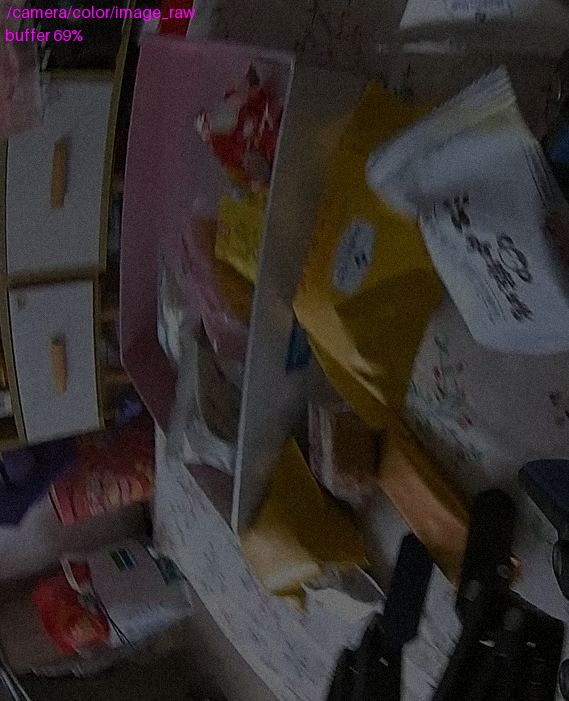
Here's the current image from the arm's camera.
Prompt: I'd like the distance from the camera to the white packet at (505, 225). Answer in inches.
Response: around 5.0 inches

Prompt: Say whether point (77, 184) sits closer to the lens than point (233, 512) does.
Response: no

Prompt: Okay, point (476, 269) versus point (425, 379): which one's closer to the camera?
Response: point (476, 269)

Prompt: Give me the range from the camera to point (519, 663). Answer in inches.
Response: around 4.7 inches

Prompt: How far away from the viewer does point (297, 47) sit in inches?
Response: around 10.1 inches

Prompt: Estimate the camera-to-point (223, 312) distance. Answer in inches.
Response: around 11.6 inches

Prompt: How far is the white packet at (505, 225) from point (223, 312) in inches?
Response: around 7.5 inches

